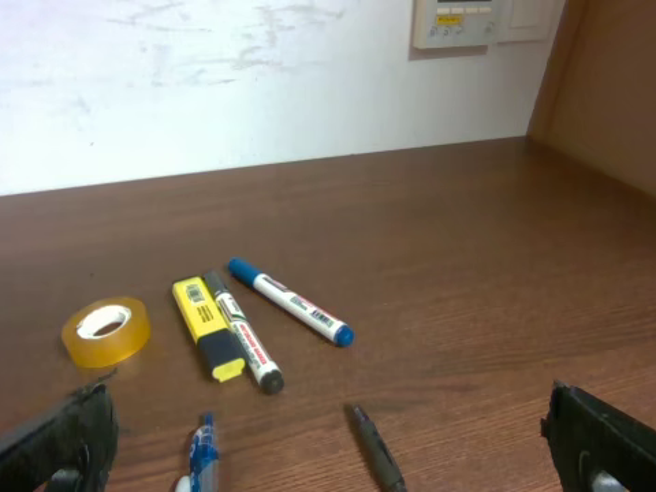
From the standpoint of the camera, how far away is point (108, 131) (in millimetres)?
536

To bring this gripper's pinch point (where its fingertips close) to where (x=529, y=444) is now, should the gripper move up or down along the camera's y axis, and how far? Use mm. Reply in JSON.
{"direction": "down", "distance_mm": 83}

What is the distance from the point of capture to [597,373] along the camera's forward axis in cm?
30.4

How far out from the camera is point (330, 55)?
1.861 feet

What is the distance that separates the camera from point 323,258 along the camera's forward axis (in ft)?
1.390

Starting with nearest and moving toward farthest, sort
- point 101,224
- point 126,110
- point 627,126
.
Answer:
point 101,224 < point 126,110 < point 627,126

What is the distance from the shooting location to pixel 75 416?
8.0 centimetres

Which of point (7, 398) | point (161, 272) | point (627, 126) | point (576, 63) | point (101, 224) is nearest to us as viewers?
point (7, 398)

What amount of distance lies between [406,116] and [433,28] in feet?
0.400

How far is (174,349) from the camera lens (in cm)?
32.5

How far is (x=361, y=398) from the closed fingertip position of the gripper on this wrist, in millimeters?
205

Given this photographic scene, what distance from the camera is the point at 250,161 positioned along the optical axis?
2.010 ft

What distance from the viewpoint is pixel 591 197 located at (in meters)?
0.539

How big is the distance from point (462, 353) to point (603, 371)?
97 mm

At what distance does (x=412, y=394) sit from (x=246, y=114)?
1.386 feet

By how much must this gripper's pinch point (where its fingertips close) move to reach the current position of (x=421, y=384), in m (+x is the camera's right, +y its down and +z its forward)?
(0.062, 0.059, 0.203)

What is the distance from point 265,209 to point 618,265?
0.365m

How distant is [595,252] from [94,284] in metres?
0.475

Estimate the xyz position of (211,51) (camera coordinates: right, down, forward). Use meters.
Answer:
(-0.138, -0.230, 0.523)

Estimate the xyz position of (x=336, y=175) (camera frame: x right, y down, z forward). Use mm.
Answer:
(12, -94, 591)

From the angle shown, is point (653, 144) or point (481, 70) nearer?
point (653, 144)

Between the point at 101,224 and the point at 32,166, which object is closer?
the point at 101,224

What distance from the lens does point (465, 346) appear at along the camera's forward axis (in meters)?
0.327

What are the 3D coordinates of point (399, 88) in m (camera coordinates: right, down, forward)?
(0.101, -0.222, 0.621)

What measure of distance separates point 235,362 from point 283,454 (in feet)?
0.221

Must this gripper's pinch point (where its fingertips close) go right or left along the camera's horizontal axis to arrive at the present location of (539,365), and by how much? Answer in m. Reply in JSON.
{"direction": "right", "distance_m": 0.149}

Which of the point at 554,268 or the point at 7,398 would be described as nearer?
the point at 7,398
